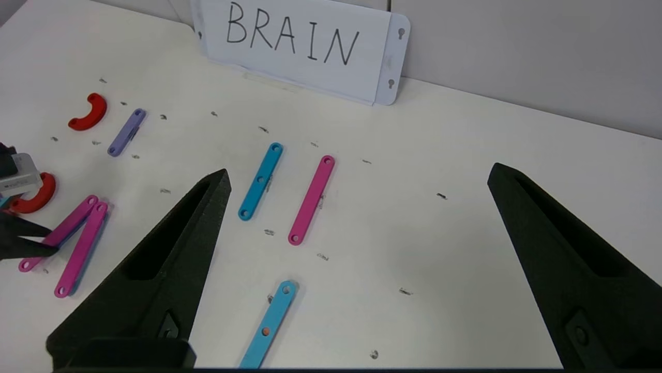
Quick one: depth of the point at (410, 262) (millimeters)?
396 mm
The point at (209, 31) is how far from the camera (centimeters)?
53.4 cm
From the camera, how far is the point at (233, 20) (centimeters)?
50.6 cm
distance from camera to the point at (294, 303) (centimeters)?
39.3 cm
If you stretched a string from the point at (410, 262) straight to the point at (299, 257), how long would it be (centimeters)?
13.5 cm
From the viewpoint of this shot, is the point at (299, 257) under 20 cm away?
Nope
